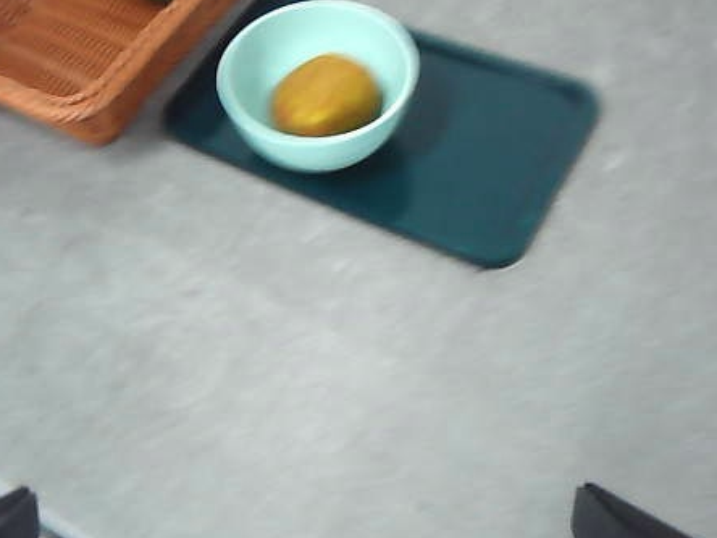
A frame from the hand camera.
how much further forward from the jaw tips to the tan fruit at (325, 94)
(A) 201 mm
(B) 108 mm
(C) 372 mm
C
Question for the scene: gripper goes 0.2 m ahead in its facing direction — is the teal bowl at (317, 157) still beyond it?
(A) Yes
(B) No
A
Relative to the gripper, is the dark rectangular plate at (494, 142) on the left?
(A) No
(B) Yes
A
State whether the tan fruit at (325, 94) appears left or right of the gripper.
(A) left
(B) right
B
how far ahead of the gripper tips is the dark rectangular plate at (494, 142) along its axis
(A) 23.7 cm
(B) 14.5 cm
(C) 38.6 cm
C
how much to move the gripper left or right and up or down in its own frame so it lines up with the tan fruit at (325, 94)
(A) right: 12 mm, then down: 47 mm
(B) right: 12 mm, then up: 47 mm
B
